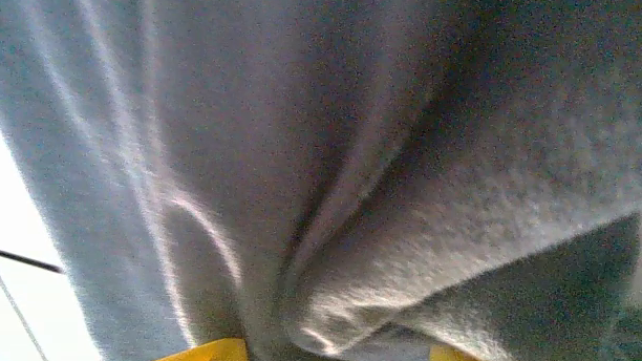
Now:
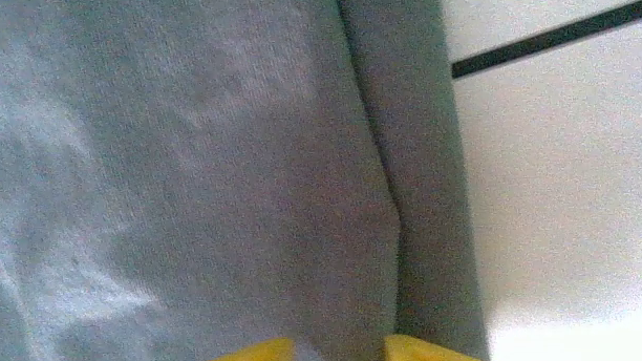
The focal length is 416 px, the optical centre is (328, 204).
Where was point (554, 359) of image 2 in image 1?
out of view
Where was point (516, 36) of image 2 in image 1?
out of view
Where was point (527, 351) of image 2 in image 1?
out of view
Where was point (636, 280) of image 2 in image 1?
out of view
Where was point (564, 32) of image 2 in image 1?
out of view
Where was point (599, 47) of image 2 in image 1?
out of view
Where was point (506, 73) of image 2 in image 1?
out of view
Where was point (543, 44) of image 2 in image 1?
out of view
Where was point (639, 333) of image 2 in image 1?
out of view
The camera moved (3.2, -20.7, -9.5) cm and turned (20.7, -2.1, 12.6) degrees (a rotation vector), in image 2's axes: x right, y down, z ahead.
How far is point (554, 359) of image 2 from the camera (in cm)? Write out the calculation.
In image 1: out of view, so can't triangulate
Depth by eye ≈ 10.0 cm
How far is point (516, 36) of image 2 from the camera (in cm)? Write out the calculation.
In image 1: out of view, so can't triangulate
Depth by eye ≈ 8.7 cm
